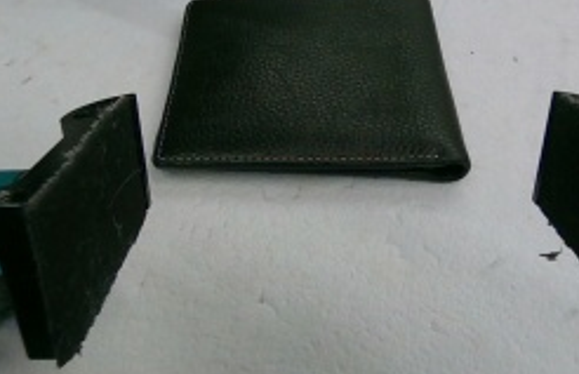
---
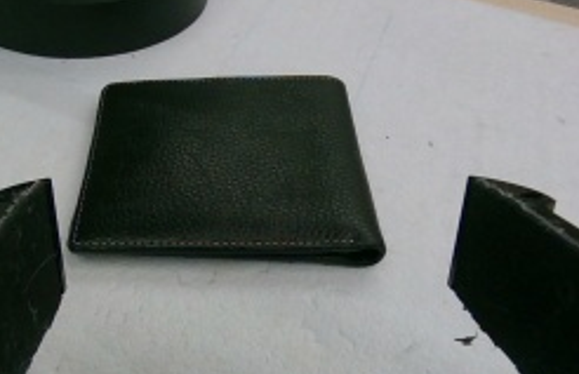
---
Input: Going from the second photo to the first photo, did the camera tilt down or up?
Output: down
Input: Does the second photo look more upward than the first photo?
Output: yes
